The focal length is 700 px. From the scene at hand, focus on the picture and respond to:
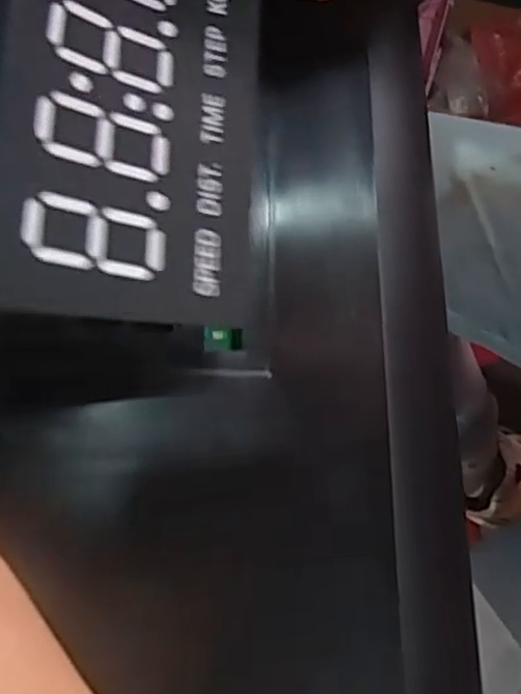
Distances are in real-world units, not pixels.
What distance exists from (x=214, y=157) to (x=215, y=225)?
0.01m

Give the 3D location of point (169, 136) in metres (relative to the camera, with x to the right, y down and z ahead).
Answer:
(-0.018, -0.043, 0.139)

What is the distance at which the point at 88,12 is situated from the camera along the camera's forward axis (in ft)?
0.43

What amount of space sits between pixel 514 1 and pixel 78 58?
19.5 centimetres

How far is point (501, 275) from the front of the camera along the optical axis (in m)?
0.42

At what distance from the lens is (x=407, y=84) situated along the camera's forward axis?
0.843 feet

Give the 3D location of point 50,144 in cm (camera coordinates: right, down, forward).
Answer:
(-3.7, -3.7, 12.7)

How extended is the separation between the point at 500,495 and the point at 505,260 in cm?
33.8

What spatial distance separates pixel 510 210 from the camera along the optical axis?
1.363 feet

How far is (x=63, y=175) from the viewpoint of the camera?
0.13 m

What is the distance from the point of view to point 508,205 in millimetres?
417

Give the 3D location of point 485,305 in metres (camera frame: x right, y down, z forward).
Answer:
(0.149, -0.029, 0.447)

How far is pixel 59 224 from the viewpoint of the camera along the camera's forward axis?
4.99 inches

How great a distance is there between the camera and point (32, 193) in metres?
0.12

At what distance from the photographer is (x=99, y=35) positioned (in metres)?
0.13
